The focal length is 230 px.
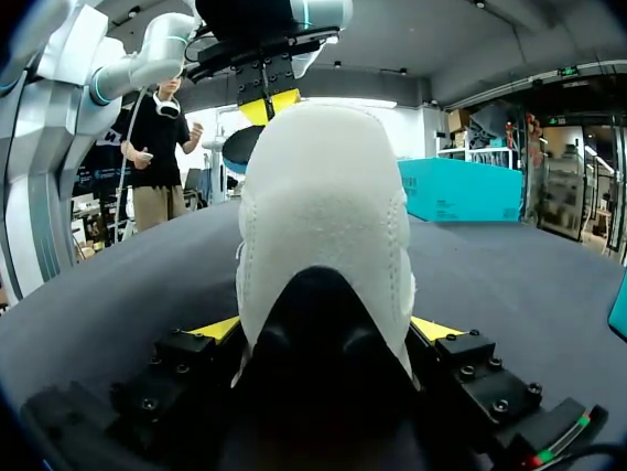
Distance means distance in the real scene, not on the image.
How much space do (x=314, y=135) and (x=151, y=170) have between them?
1.428m

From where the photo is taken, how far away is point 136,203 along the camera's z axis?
106.9cm

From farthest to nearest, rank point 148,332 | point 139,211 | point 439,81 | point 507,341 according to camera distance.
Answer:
point 439,81, point 139,211, point 148,332, point 507,341

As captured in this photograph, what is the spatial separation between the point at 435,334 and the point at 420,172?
0.471m

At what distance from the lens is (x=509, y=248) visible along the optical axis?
0.842 feet

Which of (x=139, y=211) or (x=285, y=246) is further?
(x=139, y=211)

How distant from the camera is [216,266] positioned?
0.818ft

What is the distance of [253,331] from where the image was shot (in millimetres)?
79

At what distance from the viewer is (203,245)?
331 mm

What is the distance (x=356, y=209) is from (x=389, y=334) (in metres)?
0.047

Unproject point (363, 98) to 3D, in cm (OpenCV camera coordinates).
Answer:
(104.5, -299.8, 435.9)

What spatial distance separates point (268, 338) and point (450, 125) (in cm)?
550.9

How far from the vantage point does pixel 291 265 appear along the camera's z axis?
7.3 centimetres

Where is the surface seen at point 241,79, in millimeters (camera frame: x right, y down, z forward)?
(-58, -122, 146)

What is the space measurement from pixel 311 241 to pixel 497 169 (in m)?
0.563

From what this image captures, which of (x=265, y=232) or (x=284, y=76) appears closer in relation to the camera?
(x=265, y=232)

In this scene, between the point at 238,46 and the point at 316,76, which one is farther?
the point at 316,76

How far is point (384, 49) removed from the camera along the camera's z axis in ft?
10.376

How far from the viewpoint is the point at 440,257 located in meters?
0.251

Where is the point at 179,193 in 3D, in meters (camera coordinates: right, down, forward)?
(-0.896, -0.276, 1.338)

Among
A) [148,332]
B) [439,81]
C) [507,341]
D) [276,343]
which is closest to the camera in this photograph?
[276,343]

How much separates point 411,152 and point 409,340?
17.645 feet

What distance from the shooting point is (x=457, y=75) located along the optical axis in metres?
3.019
